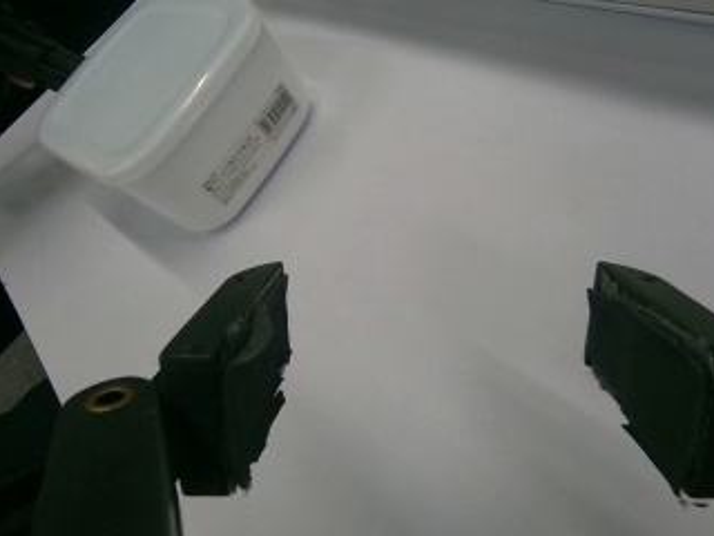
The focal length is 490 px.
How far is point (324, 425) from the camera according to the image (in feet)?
0.621

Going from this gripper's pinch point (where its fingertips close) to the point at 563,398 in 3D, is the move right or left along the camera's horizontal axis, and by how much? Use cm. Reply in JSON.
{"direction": "right", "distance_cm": 4.9}

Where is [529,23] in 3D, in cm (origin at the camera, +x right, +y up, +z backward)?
(8.5, 12.0, -23.1)

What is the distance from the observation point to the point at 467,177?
0.209m

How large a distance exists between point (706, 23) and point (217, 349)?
0.227 m

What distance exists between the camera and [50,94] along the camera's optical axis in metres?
0.461

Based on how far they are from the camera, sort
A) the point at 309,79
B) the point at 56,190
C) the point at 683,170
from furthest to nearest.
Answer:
the point at 56,190, the point at 309,79, the point at 683,170

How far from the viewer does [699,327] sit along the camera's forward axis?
0.222 ft

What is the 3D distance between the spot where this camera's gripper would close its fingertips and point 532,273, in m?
0.081

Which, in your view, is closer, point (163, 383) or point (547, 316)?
point (163, 383)

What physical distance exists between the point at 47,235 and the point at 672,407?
38.4 centimetres

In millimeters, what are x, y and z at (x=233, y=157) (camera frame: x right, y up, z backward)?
(-62, 56, -251)

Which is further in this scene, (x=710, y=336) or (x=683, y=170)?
(x=683, y=170)

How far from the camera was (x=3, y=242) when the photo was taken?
375mm

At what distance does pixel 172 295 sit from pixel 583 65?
23.0cm

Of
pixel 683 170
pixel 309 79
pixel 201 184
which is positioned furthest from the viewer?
pixel 309 79

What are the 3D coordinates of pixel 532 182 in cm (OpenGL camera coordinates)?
(7.2, 3.5, -19.3)

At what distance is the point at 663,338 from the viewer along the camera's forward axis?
0.071 m

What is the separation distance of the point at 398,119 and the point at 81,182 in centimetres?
24.8

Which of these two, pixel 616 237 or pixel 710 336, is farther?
pixel 616 237

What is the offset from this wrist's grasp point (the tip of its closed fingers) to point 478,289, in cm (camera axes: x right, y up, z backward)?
(2.9, -0.2, -7.3)

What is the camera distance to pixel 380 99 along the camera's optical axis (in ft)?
0.846

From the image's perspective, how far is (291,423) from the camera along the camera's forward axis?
7.75 inches

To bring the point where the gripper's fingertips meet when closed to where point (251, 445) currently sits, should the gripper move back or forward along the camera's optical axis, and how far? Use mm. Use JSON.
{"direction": "back", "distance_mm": 32}

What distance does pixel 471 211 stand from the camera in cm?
20.1

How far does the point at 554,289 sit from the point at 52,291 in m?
0.299

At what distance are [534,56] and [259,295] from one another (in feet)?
0.643
